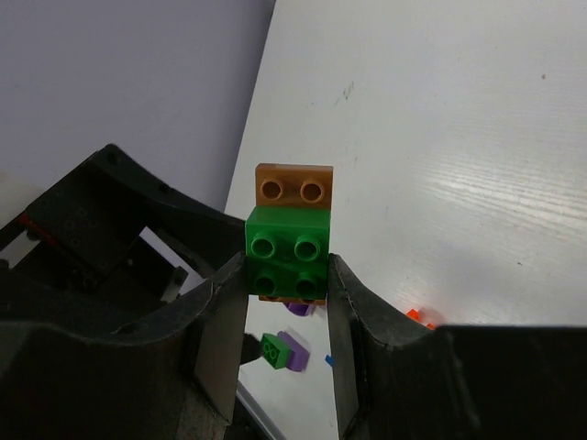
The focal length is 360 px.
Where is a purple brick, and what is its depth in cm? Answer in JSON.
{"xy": [300, 355], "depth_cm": 52.3}
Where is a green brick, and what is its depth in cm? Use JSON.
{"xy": [276, 350], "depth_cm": 51.7}
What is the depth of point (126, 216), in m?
0.20
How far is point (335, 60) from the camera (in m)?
0.54
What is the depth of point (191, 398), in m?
0.07
